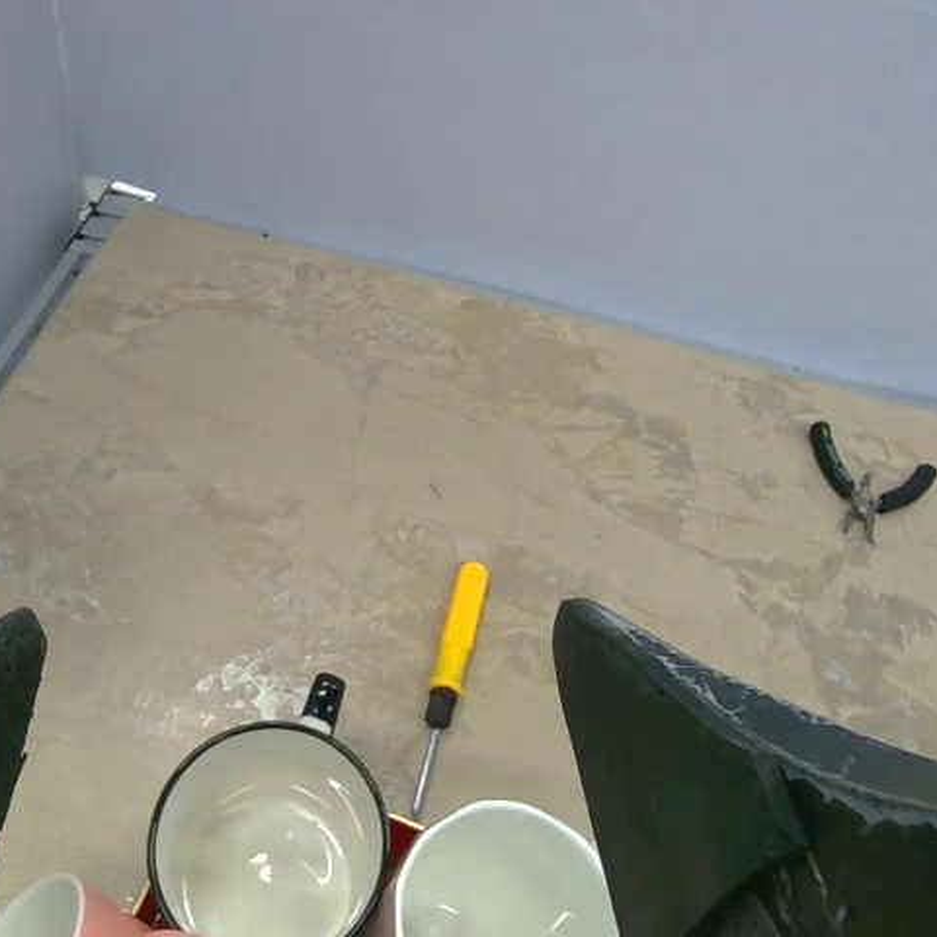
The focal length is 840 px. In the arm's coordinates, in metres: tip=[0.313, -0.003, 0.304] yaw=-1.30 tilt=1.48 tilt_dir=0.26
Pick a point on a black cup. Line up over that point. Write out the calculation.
Black cup: pixel (268, 836)
Spot straight below the gripper: (257, 919)
Offset right in the picture ≈ 0.001 m
Offset up in the picture ≈ 0.023 m
Picture right, in the arm's axes = (cos(yaw), sin(yaw)) = (cos(-1.30), sin(-1.30)) = (0.267, -0.964)
Picture up, in the arm's axes = (-sin(yaw), cos(yaw)) = (0.964, 0.267)
Move = offset right × picture right + offset up × picture up = 0.001 × (0.267, -0.964) + 0.023 × (0.964, 0.267) = (0.022, 0.005) m
Target = tip + move = (0.313, -0.003) + (0.022, 0.005) = (0.335, 0.002) m
Distance to move = √(0.022² + 0.005²) = 0.023 m
Lined up before moving (within 0.02 m)? 0.023 ≥ 0.02, so no
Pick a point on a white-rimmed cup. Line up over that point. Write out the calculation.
White-rimmed cup: pixel (500, 873)
Spot straight below the gripper: (257, 919)
Offset right in the picture ≈ 0.089 m
Offset up in the picture ≈ 0.003 m
Picture right, in the arm's axes = (cos(yaw), sin(yaw)) = (cos(-1.30), sin(-1.30)) = (0.267, -0.964)
Picture up, in the arm's axes = (-sin(yaw), cos(yaw)) = (0.964, 0.267)
Move = offset right × picture right + offset up × picture up = 0.089 × (0.267, -0.964) + 0.003 × (0.964, 0.267) = (0.027, -0.085) m
Target = tip + move = (0.313, -0.003) + (0.027, -0.085) = (0.340, -0.088) m
Distance to move = √(0.027² + (-0.085)²) = 0.089 m
Lined up before moving (within 0.02 m)? 0.089 ≥ 0.02, so no
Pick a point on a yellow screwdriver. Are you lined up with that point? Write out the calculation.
Yellow screwdriver: pixel (457, 633)
Spot straight below the gripper: (257, 919)
Offset right in the picture ≈ 0.099 m
Offset up in the picture ≈ 0.139 m
Picture right, in the arm's axes = (cos(yaw), sin(yaw)) = (cos(-1.30), sin(-1.30)) = (0.267, -0.964)
Picture up, in the arm's axes = (-sin(yaw), cos(yaw)) = (0.964, 0.267)
Move = offset right × picture right + offset up × picture up = 0.099 × (0.267, -0.964) + 0.139 × (0.964, 0.267) = (0.160, -0.058) m
Target = tip + move = (0.313, -0.003) + (0.160, -0.058) = (0.473, -0.061) m
Distance to move = √(0.160² + (-0.058)²) = 0.170 m
Lined up (within 0.02 m)? 0.170 ≥ 0.02, so no
